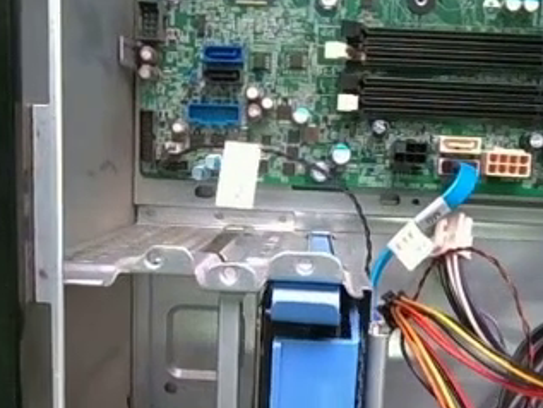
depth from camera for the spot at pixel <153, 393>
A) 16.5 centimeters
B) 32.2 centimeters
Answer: B) 32.2 centimeters
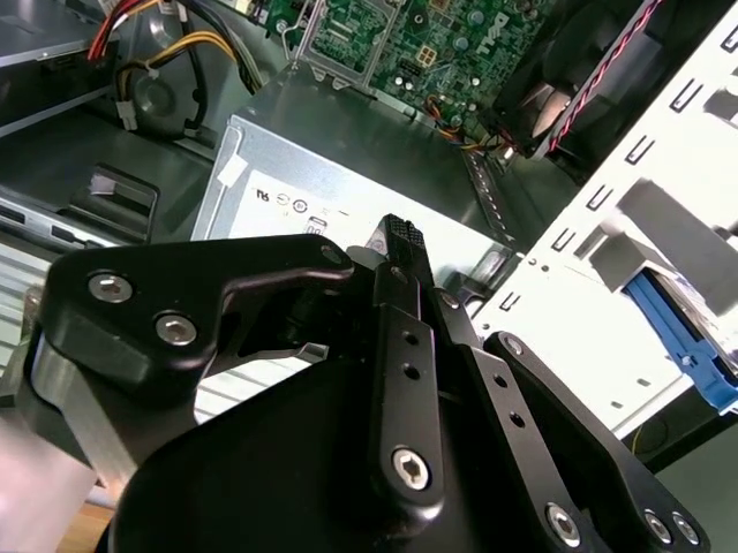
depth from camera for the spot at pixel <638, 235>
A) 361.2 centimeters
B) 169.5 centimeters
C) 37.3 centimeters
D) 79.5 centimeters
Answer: C) 37.3 centimeters
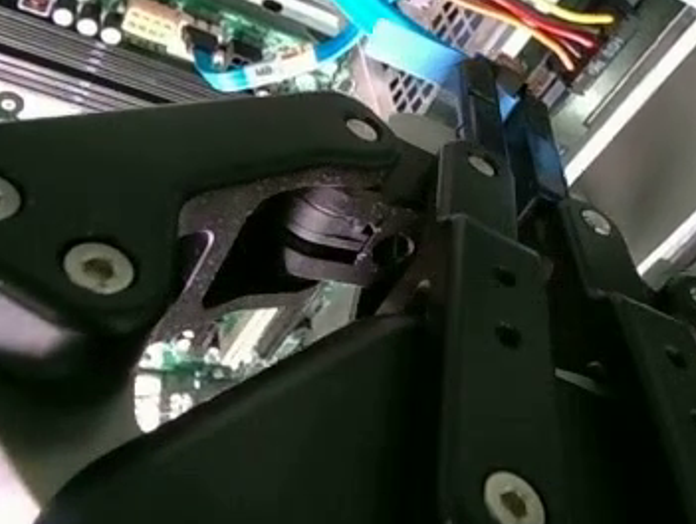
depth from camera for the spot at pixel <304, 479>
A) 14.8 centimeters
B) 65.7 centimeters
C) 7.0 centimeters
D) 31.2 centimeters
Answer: C) 7.0 centimeters
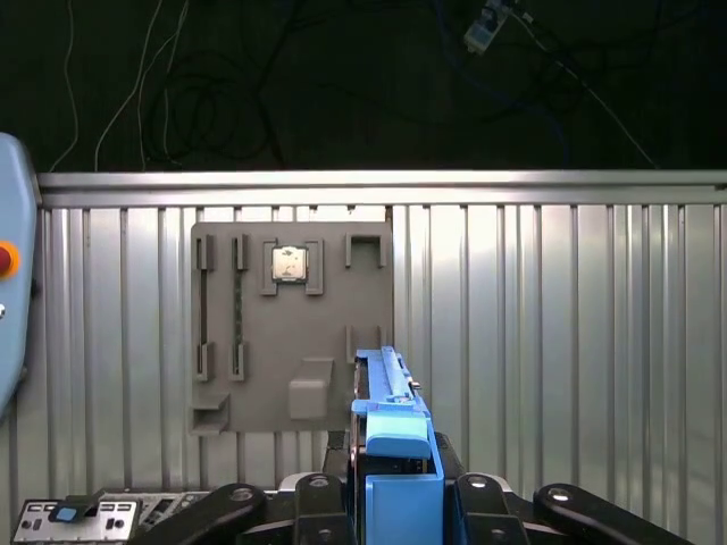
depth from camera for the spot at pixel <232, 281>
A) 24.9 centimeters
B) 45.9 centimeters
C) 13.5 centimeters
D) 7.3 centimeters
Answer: B) 45.9 centimeters
